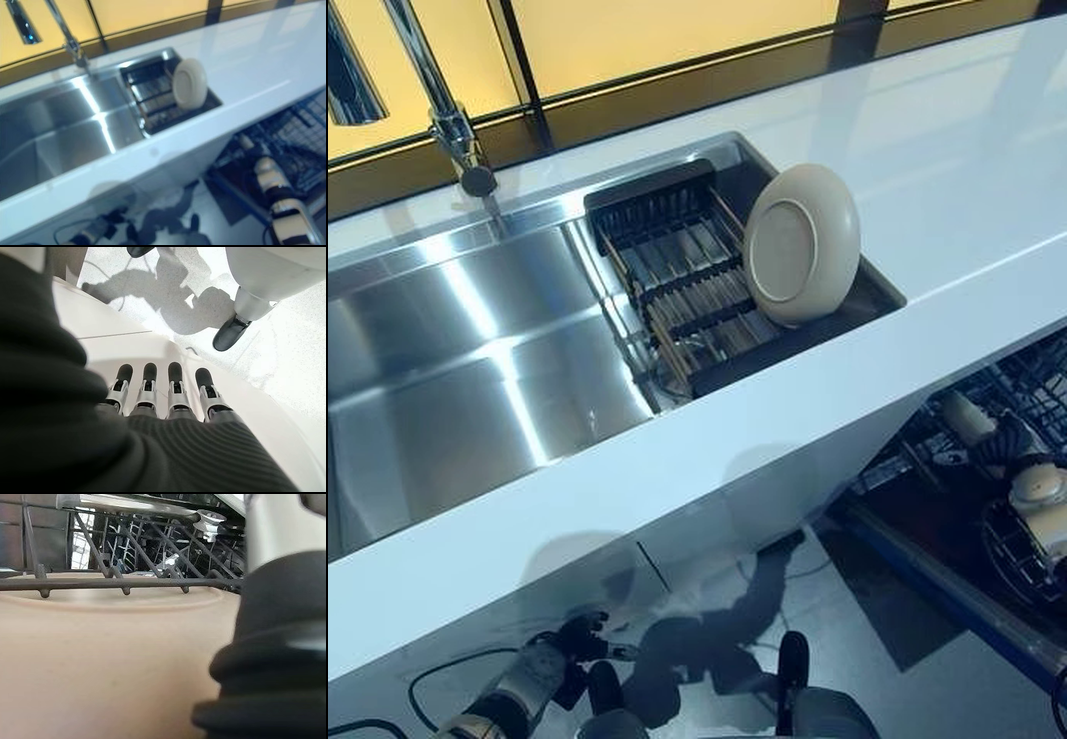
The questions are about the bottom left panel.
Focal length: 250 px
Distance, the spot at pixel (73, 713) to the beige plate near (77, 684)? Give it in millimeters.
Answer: 8mm
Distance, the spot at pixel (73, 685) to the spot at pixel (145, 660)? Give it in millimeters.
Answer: 24mm
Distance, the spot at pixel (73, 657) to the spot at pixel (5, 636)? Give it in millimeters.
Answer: 24mm
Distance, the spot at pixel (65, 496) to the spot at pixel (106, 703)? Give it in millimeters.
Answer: 170mm
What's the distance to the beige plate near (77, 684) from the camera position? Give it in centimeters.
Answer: 7.5cm
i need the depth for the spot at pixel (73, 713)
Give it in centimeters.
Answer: 7.2cm
